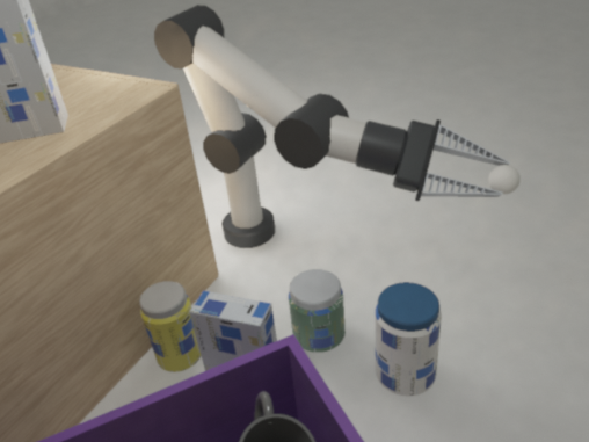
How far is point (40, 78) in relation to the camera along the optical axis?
66.0 centimetres

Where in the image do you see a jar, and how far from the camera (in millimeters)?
(169, 326), 781 millimeters

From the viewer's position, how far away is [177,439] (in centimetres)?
64.2

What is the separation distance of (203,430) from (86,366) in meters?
0.22

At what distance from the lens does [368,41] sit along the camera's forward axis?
6.347 feet

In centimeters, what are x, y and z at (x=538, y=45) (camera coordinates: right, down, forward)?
(76.0, -54.5, 176.4)

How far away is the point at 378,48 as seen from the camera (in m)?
1.87

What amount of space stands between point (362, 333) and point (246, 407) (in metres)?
0.27

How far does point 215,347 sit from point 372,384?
0.23 m

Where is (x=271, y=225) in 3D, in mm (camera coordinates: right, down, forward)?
(-43, 9, 1069)

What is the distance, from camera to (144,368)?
0.85 metres

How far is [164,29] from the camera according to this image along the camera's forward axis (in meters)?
0.87

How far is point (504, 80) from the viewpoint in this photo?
62.07 inches

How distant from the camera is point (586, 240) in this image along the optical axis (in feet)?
3.29

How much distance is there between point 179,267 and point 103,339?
0.17 meters
